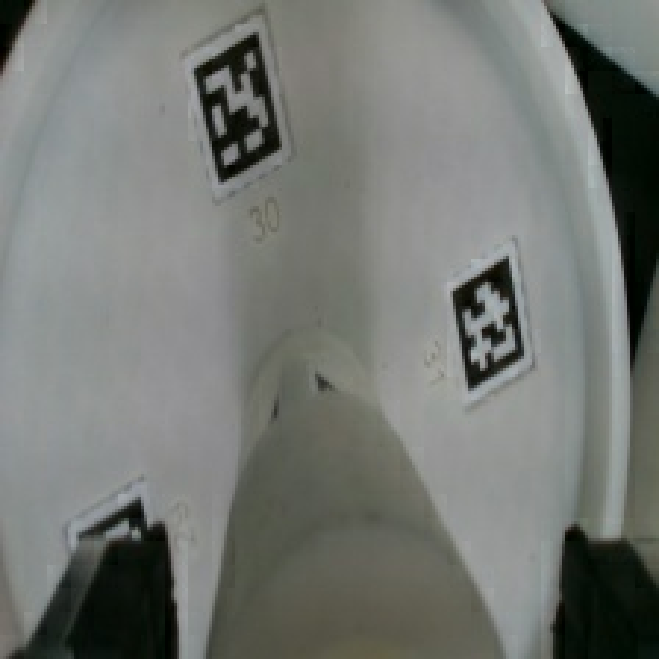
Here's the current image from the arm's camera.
camera to the spot at pixel (419,216) distance pls
Answer:
5.8 in
camera to the spot at pixel (407,269) distance pls
Answer:
5.9 in
camera to the spot at pixel (354,357) distance pls
Answer:
5.8 in
camera to the spot at pixel (472,463) distance pls
Answer:
6.2 in
